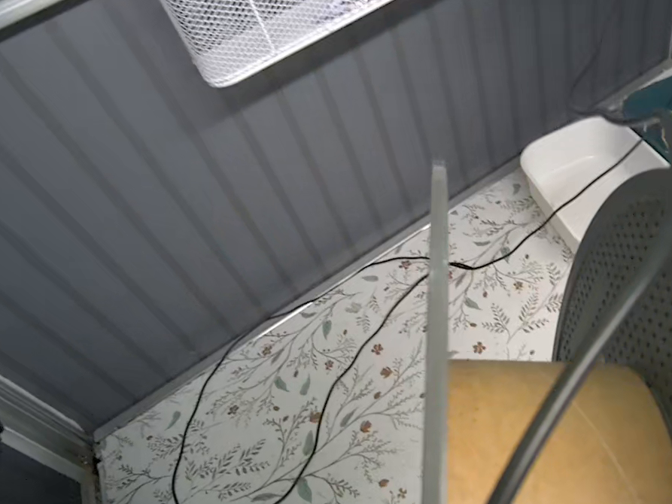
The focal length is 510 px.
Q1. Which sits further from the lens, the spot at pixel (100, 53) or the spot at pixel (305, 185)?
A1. the spot at pixel (305, 185)

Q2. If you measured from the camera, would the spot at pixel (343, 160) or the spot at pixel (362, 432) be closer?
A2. the spot at pixel (362, 432)

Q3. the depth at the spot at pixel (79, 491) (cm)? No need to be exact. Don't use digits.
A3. seventy-seven centimetres

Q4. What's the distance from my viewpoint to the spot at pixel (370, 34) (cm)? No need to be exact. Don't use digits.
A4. sixty-eight centimetres

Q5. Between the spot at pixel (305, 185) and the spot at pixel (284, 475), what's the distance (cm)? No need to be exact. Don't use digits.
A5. thirty-seven centimetres

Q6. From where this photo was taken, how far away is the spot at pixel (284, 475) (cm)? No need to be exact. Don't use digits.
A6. sixty-two centimetres

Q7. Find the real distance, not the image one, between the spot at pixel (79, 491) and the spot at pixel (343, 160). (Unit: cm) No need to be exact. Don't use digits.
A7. fifty-eight centimetres

